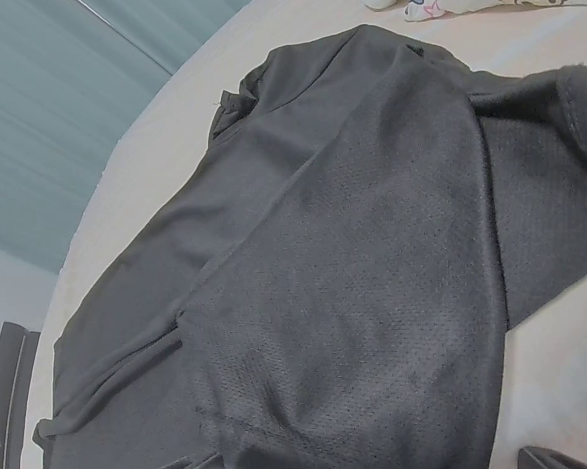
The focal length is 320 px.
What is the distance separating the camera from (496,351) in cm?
7.4

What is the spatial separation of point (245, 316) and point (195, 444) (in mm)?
75

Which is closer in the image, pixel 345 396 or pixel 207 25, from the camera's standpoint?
pixel 345 396

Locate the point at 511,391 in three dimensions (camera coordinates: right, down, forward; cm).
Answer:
(6.3, 4.5, 7.2)

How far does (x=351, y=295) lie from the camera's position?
113mm

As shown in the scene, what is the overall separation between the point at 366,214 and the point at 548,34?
6.09 inches

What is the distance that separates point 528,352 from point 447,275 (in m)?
0.035

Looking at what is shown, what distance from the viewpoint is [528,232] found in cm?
8.3

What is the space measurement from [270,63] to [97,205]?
2.387 ft

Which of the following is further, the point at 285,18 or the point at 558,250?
the point at 285,18

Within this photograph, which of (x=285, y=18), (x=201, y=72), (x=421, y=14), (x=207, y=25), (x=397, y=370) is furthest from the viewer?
(x=207, y=25)

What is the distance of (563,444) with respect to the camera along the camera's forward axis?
2.29 inches

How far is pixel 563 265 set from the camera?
73mm

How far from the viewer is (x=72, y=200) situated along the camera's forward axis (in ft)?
6.288

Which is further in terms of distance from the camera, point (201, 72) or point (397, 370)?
point (201, 72)

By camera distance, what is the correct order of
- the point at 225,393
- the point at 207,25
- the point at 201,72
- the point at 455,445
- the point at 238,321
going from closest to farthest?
the point at 455,445 < the point at 225,393 < the point at 238,321 < the point at 201,72 < the point at 207,25

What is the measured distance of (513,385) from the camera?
2.87 inches

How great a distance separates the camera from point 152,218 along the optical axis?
0.346 meters

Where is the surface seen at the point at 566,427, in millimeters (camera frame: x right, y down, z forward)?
(77, 53, 59)

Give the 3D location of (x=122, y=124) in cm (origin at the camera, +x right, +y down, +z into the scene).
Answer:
(-92.8, -60.8, 168.6)

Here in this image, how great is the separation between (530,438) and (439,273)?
6.0 centimetres

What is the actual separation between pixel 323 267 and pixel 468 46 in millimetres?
167

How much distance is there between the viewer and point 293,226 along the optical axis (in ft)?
0.506
